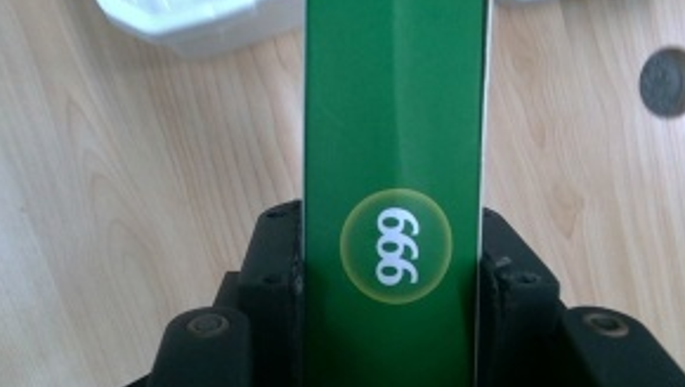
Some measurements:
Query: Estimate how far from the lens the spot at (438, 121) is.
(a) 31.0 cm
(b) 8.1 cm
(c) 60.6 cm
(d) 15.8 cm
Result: b
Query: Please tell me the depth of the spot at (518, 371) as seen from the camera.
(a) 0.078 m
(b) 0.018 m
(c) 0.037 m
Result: a
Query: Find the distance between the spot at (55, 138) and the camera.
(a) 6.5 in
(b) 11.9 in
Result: b
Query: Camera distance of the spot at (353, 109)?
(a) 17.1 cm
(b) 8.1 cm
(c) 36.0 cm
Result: b
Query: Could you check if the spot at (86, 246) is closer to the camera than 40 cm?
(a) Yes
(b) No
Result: a
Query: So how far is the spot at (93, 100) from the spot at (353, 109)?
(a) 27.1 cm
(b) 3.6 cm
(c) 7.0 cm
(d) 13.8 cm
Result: a
